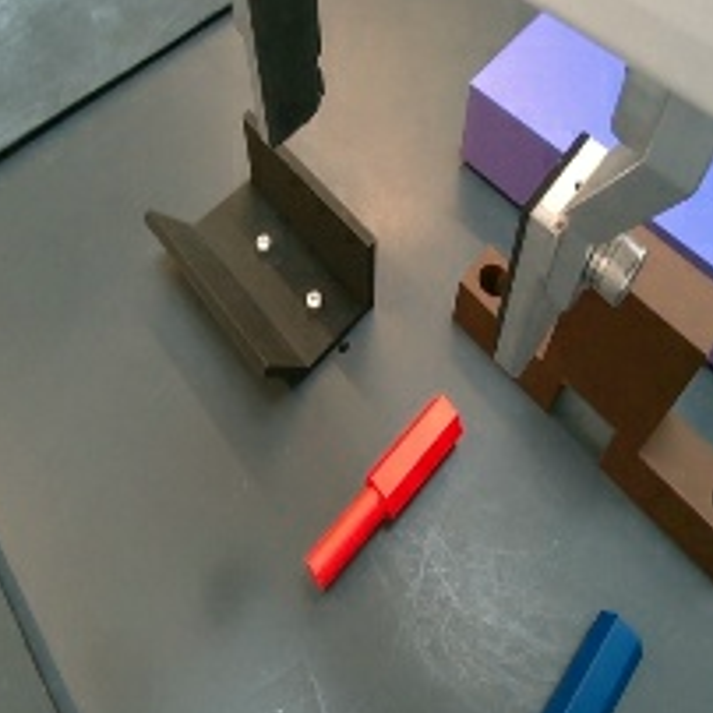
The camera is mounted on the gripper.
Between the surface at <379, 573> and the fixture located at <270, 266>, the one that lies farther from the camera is the fixture located at <270, 266>.
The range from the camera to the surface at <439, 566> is 0.29 m.
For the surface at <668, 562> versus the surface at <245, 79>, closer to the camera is the surface at <668, 562>.
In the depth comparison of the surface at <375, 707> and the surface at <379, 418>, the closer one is the surface at <375, 707>.
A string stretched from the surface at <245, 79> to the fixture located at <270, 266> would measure 0.16 m.
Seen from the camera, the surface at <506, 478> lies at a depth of 0.31 m.
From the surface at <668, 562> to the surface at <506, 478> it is 0.09 m.
